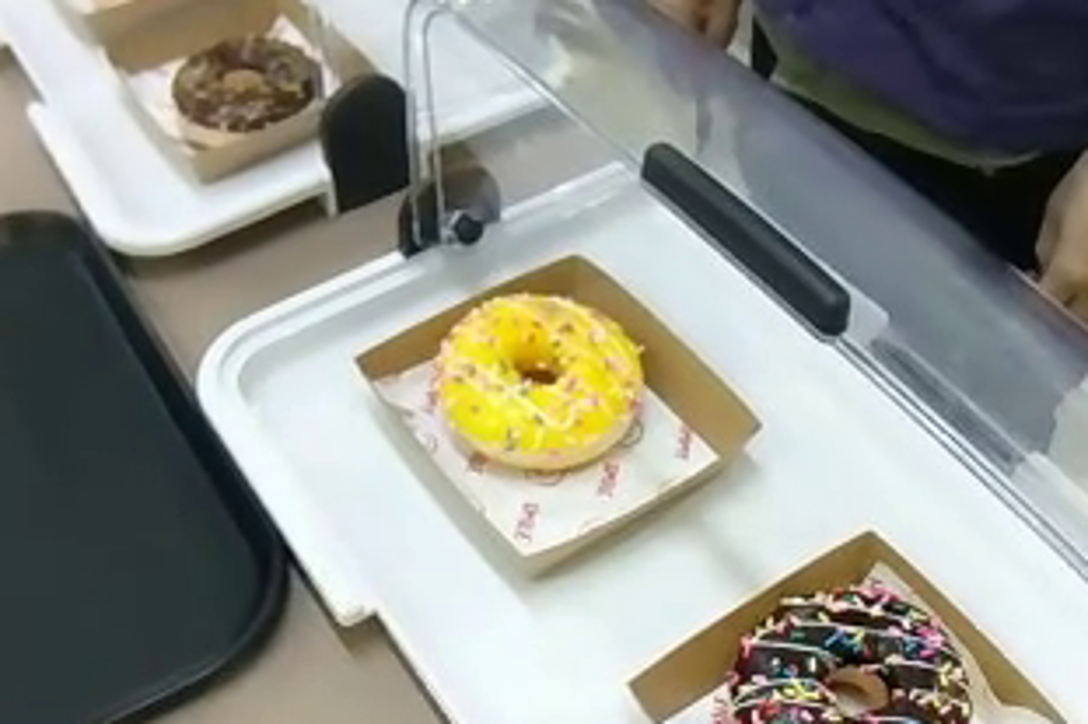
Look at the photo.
Can you tell whether the sprinkled donut seen at (x=537, y=375) is broader than 5 in?
Answer:
No.
What distance separates the white display tray seen at (x=523, y=659) from the camera? Use a full sentence.
Answer:
In camera coordinates, the white display tray seen at (x=523, y=659) has a depth of 20.2 in.
Estimate the distance between the camera and the sprinkled donut seen at (x=537, y=375). Use a full sentence.
Answer:
The distance from the camera to the sprinkled donut seen at (x=537, y=375) is 23.2 in.
So how far away from us is the chocolate donut seen at (x=865, y=641) in this picture? Use a full sentence.
Answer:
Measured from the camera, the chocolate donut seen at (x=865, y=641) is 18.4 in away.
